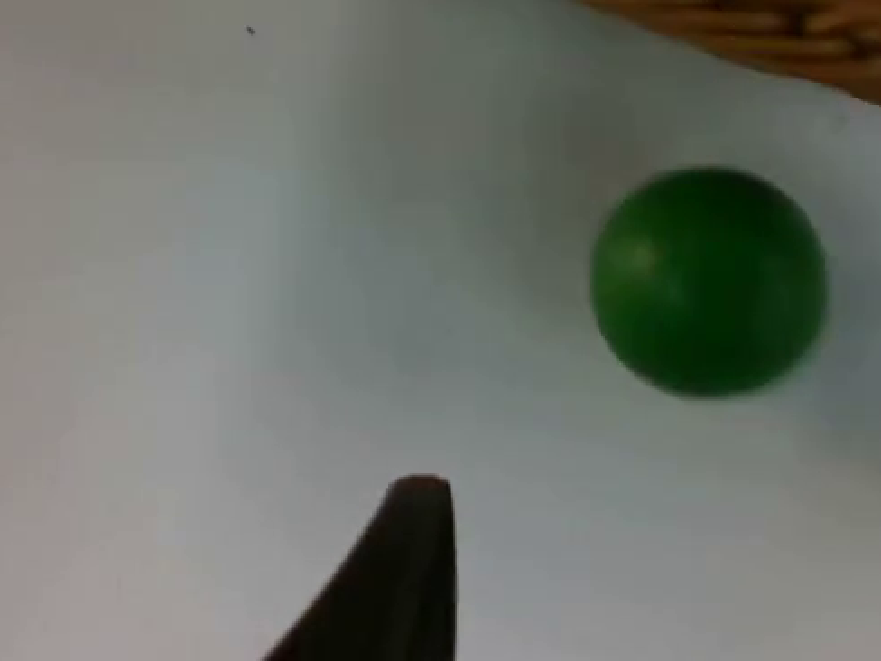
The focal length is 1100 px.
Question: Sorting detections by x descending, would the green ball come before or after an object sitting exactly at the image centre?
Answer: before

Question: If this photo were printed on thin paper and viewed from the front, which side would the green ball be on, right or left?
Answer: right

